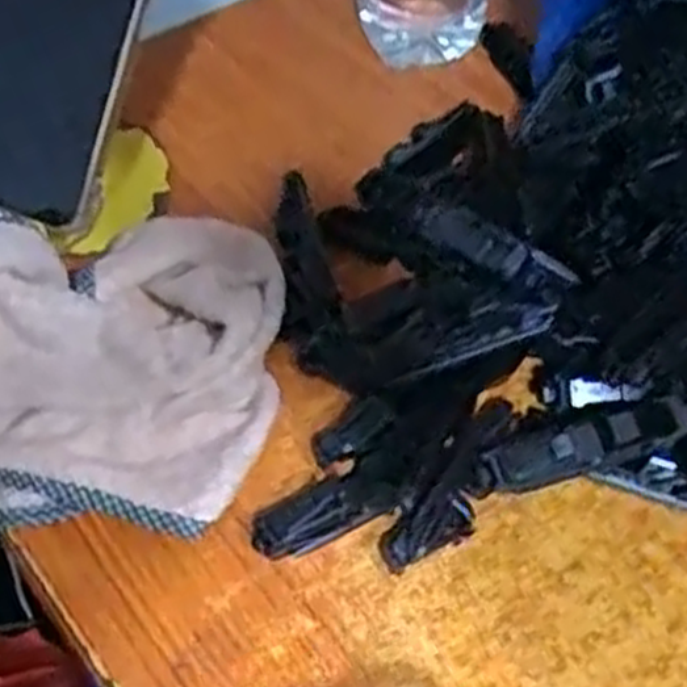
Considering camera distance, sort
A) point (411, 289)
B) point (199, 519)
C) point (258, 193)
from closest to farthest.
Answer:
point (199, 519) → point (411, 289) → point (258, 193)

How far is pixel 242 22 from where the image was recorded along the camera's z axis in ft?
1.843

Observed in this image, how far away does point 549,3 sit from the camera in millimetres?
463

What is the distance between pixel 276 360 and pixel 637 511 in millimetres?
148

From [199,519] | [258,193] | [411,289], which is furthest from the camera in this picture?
[258,193]

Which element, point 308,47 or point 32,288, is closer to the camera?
point 32,288

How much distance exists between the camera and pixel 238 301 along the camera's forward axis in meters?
0.407

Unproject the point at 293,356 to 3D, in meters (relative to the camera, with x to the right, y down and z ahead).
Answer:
(-0.020, 0.005, 0.426)

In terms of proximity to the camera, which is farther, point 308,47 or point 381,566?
point 308,47

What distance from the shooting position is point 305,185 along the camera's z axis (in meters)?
0.477

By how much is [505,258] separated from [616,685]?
0.164 m

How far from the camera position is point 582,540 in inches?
15.11

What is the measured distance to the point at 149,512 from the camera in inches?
14.37

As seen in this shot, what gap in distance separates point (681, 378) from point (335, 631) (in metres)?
0.154

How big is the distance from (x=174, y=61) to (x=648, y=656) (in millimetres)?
375

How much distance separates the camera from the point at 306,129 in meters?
0.517

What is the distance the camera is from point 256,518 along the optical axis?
0.383 metres

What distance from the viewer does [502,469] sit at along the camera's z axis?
1.230 feet

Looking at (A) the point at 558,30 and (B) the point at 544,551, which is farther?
(A) the point at 558,30

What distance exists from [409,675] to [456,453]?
8.0cm

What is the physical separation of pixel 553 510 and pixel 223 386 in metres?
0.131

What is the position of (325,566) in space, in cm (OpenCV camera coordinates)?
(-0.7, 7.9, 37.0)

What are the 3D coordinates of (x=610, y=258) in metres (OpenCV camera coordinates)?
(0.104, -0.034, 0.415)
